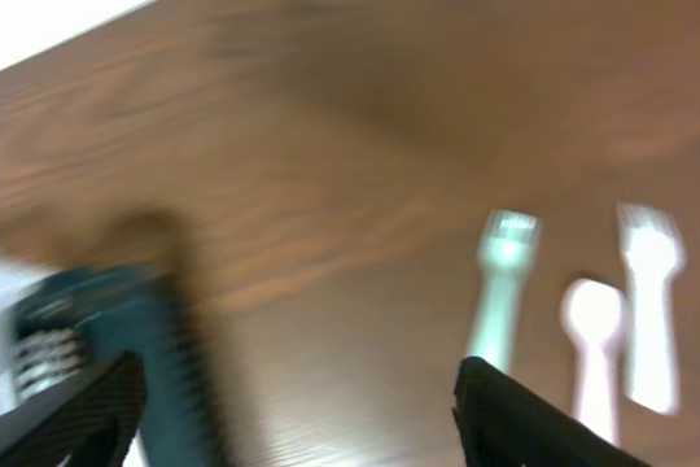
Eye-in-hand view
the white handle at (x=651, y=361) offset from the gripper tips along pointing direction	187 millimetres.
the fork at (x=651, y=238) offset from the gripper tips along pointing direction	238 millimetres.
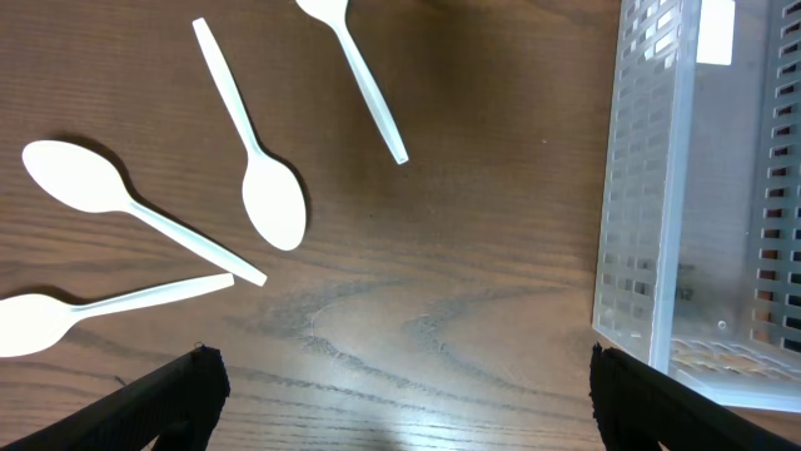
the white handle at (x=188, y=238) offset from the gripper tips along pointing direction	170 millimetres.
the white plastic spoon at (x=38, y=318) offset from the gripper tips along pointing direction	143 millimetres.
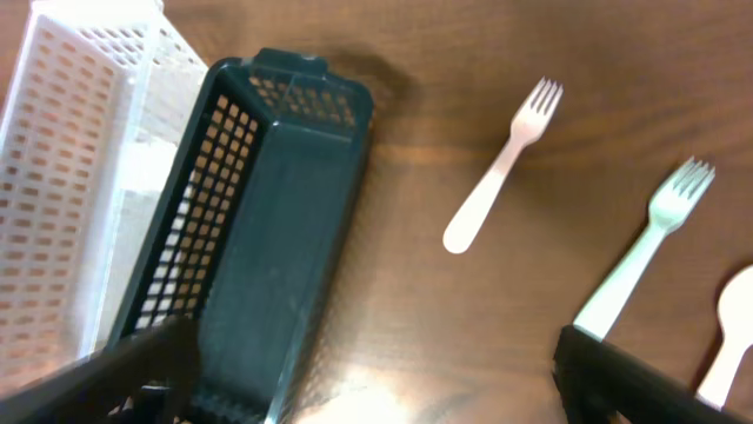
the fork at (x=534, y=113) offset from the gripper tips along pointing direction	252 millimetres.
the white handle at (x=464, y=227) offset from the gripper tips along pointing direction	207 millimetres.
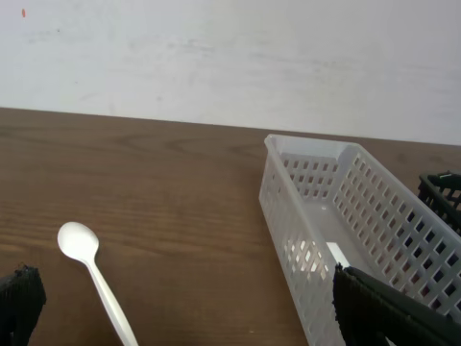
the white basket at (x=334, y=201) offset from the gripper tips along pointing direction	288 millimetres.
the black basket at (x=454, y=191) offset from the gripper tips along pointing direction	259 millimetres.
